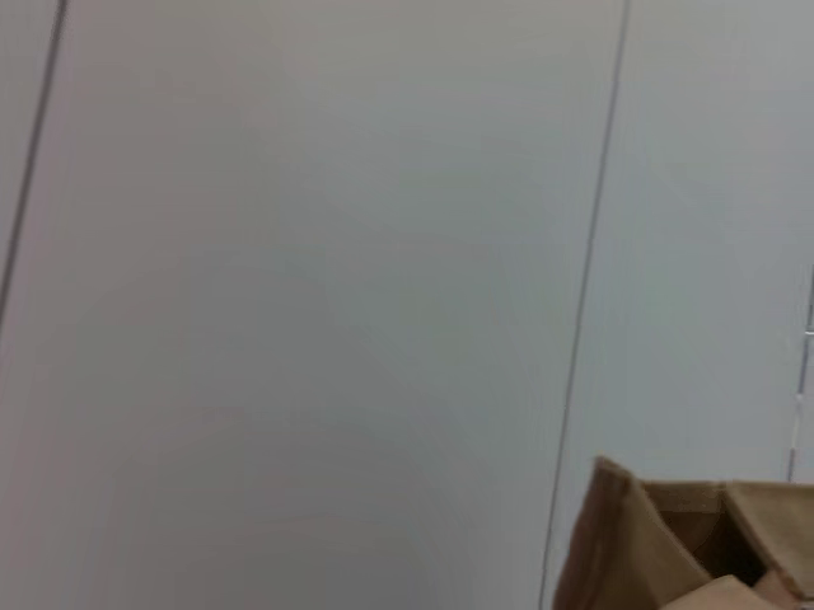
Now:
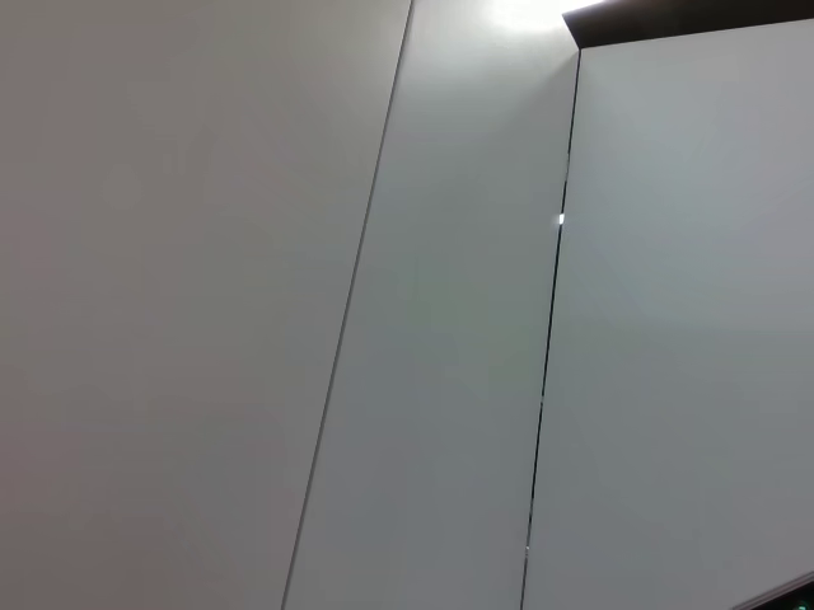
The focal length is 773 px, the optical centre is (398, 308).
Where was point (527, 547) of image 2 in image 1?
[811, 295]
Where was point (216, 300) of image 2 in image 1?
[497, 54]
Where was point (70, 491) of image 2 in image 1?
[400, 231]
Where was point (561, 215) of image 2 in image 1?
out of view
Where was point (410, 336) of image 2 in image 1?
[683, 79]
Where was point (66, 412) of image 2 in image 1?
[389, 164]
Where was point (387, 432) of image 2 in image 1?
[663, 180]
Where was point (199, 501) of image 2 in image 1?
[499, 242]
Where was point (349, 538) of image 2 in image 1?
[631, 279]
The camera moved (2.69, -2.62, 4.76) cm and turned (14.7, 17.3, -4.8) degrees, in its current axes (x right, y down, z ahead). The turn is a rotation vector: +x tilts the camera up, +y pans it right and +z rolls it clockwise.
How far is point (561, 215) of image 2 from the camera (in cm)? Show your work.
Same point in image 1: out of view, so can't triangulate
Depth by eye ≈ 107.9 cm
